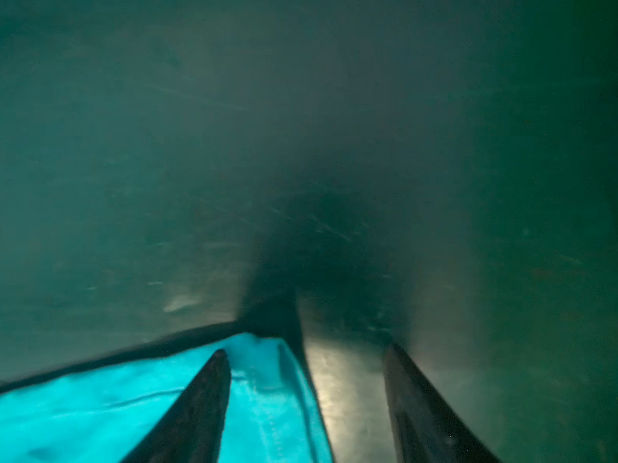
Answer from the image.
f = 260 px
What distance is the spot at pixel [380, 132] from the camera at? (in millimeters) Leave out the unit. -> 86
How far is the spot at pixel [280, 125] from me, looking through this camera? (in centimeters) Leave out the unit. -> 8.8
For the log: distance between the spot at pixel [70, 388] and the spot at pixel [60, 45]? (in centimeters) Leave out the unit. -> 12.5
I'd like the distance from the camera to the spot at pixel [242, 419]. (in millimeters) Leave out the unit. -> 95
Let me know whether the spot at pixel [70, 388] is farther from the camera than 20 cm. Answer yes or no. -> no
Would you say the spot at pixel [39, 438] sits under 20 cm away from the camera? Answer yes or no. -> yes
